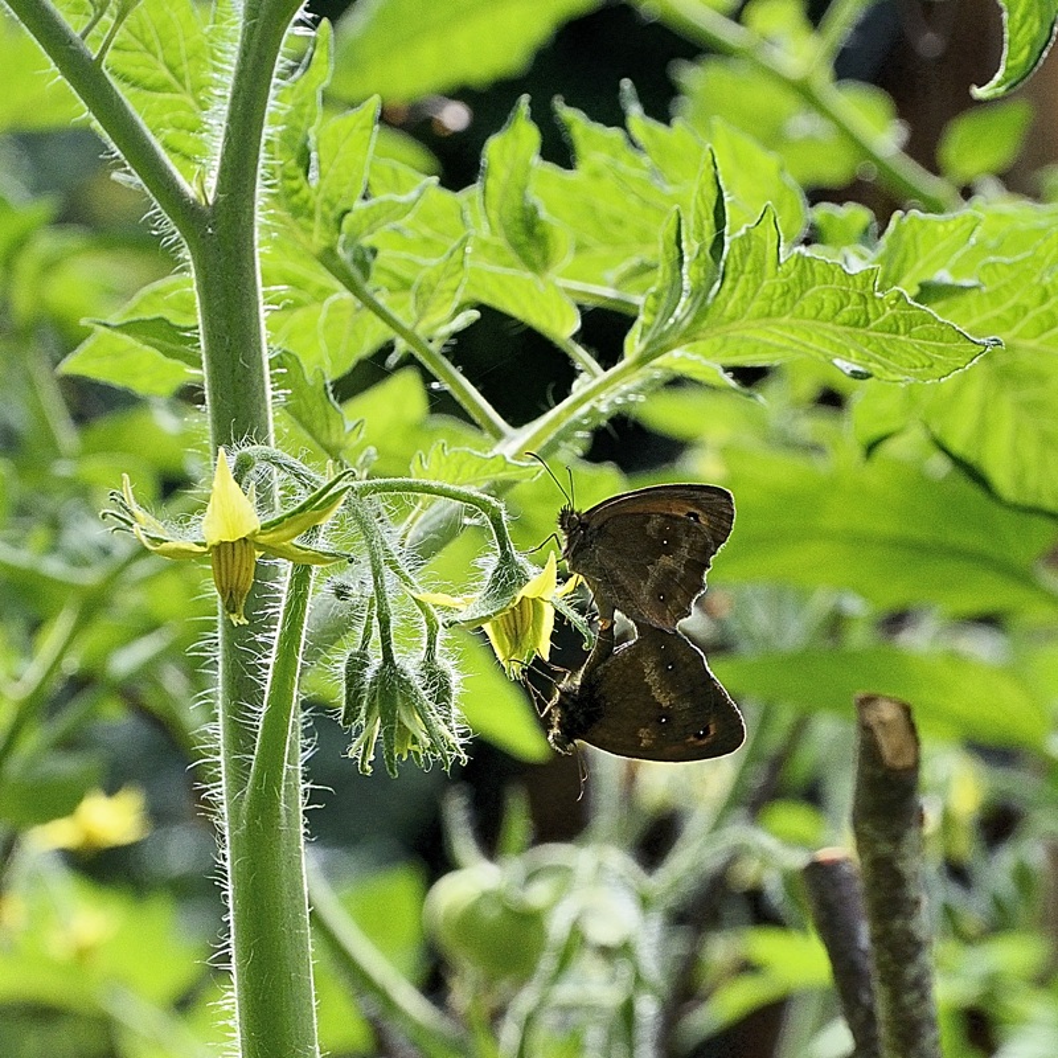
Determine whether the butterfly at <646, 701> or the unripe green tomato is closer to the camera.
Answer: butterfly
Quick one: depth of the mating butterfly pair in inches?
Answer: 9.7
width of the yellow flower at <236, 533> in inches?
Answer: 1.0
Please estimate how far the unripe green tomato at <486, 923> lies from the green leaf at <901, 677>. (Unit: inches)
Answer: 4.3
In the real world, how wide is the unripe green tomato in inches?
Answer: 1.1
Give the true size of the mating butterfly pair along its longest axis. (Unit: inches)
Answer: 1.3
